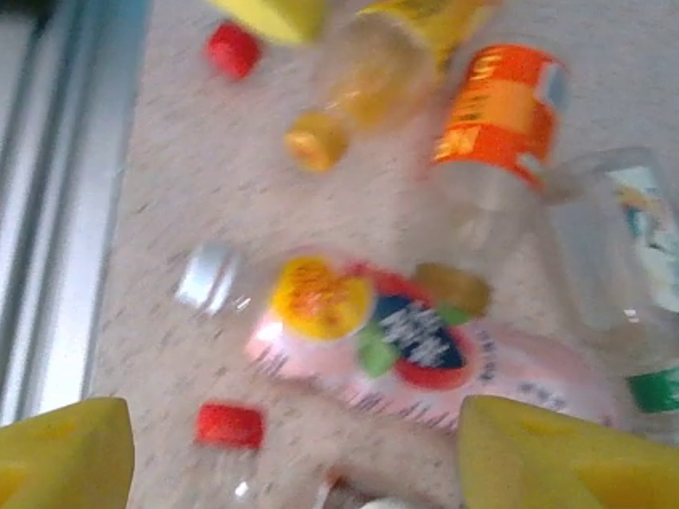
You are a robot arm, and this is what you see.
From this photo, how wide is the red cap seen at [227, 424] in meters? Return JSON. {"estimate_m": 0.017}
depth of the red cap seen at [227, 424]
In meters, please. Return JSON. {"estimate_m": 0.261}
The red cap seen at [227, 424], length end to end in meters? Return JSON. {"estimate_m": 0.029}
